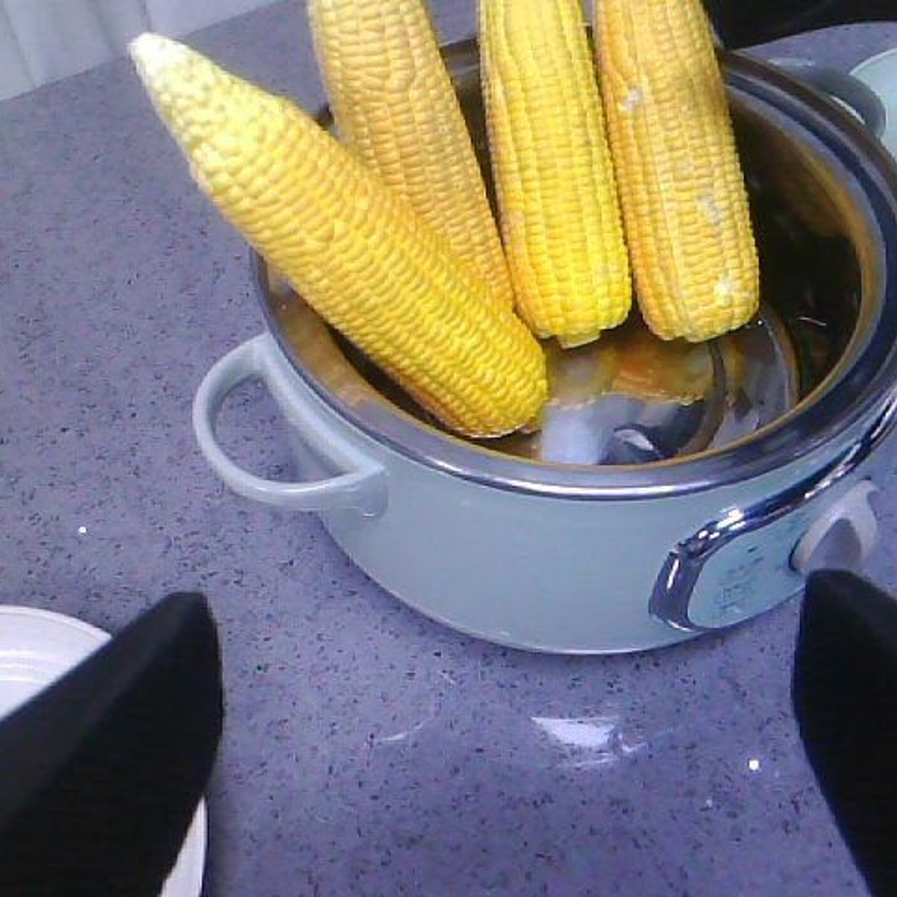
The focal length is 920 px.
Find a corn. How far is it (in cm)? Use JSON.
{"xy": [313, 210], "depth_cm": 28.1}
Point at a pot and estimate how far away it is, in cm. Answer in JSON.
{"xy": [524, 552], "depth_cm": 28.7}
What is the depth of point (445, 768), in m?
0.349
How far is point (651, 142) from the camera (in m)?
0.367
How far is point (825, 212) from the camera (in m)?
0.365
